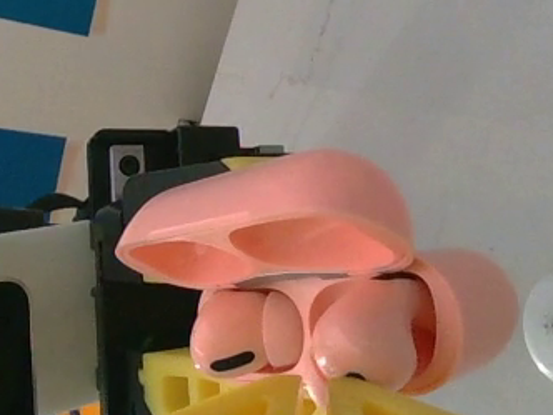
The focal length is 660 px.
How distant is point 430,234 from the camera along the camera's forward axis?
0.364 m

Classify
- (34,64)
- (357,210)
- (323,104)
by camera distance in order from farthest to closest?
(34,64), (323,104), (357,210)

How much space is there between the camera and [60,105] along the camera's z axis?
0.735m

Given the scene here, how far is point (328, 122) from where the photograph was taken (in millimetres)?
478

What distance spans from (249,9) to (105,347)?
0.502 metres

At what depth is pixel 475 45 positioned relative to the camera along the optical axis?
344mm

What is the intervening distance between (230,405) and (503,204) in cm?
26.5

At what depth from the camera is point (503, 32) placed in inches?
12.84

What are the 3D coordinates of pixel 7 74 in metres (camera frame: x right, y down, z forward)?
(-0.285, -0.142, 0.698)

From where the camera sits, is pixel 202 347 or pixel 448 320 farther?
pixel 202 347

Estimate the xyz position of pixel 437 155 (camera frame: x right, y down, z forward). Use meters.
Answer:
(0.091, -0.029, 0.365)

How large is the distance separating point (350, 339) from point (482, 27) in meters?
0.284

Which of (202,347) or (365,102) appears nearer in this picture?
(202,347)

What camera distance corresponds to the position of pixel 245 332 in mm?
129

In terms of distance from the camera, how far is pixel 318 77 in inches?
19.61

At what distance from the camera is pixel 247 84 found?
0.625 metres

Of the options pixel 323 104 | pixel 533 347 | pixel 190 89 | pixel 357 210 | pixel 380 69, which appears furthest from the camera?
pixel 190 89

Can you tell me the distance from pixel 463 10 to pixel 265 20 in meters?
0.280

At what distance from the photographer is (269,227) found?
0.108m

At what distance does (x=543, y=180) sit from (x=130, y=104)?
560 mm

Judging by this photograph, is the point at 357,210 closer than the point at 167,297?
Yes

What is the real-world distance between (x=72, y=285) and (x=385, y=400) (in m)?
0.149

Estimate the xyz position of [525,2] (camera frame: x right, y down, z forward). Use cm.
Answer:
(12.4, -10.2, 31.5)
